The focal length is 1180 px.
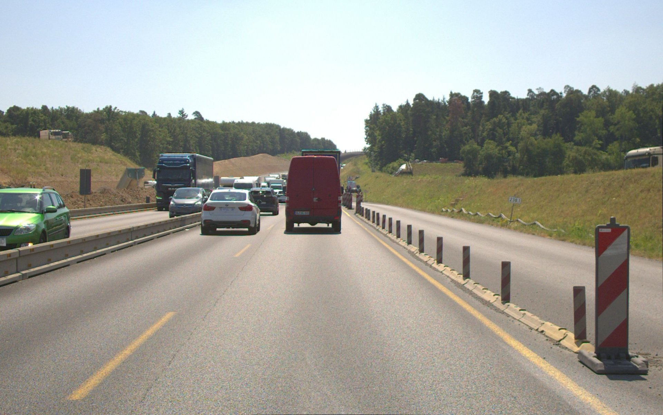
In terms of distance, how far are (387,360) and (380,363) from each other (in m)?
0.16

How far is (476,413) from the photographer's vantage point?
26.8ft

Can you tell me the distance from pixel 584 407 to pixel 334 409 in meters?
1.79

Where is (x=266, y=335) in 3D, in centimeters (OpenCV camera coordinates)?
(-65, 136, 1229)

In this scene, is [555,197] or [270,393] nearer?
[270,393]

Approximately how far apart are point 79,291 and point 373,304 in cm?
472

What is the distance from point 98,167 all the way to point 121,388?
6231 centimetres

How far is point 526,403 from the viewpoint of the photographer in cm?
853

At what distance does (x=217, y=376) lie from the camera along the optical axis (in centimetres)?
970

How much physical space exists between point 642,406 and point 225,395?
9.92 feet

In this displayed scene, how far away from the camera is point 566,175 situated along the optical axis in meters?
73.9

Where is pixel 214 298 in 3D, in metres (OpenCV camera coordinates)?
(-1.58, 1.30, 16.29)

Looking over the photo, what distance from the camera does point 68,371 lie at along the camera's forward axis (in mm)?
9905

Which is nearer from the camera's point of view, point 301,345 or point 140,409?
point 140,409

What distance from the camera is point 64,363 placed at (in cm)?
1045

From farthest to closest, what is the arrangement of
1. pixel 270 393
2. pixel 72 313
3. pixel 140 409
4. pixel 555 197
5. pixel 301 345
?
pixel 555 197, pixel 72 313, pixel 301 345, pixel 270 393, pixel 140 409

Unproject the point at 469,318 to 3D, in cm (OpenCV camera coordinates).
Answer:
(166, 136, 1403)

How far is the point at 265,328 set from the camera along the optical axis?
42.4 feet

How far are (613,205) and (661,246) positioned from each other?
1866 centimetres

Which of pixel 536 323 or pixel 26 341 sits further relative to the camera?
pixel 536 323

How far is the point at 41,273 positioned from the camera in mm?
19771

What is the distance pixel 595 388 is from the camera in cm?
916

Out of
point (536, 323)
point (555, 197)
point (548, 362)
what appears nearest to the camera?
point (548, 362)
